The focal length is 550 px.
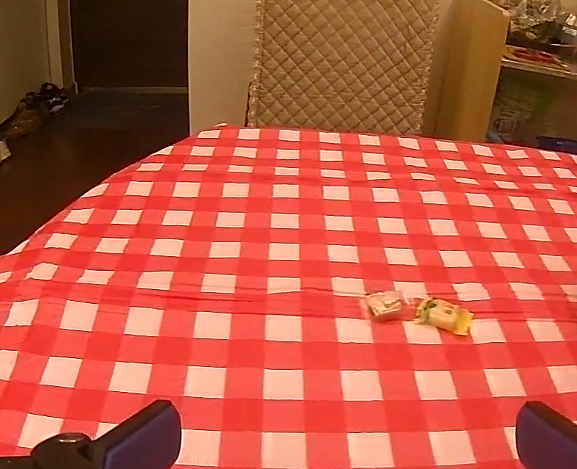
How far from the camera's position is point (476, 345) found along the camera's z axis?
1.336 ft

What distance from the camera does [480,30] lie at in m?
1.166

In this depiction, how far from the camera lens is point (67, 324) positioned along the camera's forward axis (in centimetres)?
40.7

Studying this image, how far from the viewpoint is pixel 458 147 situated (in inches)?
29.18

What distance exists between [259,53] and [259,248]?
0.842m

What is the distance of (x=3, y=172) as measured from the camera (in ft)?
7.458

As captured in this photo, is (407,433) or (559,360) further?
(559,360)

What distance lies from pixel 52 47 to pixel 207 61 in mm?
1919

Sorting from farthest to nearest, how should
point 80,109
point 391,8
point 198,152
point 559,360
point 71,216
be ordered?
point 80,109 > point 391,8 > point 198,152 > point 71,216 > point 559,360

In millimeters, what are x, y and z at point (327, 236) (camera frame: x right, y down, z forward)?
(37, 2, 532)

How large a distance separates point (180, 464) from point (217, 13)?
134.6 centimetres

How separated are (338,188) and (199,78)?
3.412ft

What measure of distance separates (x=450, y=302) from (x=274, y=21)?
950mm

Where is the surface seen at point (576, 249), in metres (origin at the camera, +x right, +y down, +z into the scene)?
(0.308, 0.012, 0.532)

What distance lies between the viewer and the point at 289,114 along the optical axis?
1.305m

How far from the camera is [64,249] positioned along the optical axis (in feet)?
1.625

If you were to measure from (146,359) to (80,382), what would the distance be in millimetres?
53

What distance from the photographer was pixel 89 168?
232.0cm

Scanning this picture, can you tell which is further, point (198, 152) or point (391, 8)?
point (391, 8)

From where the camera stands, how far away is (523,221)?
57.2 cm

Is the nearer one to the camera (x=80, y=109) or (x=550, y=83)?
(x=550, y=83)

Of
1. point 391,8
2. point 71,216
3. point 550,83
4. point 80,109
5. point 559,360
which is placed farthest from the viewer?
point 80,109

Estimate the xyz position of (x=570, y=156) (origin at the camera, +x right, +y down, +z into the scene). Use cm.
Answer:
(42.3, -12.5, 74.8)
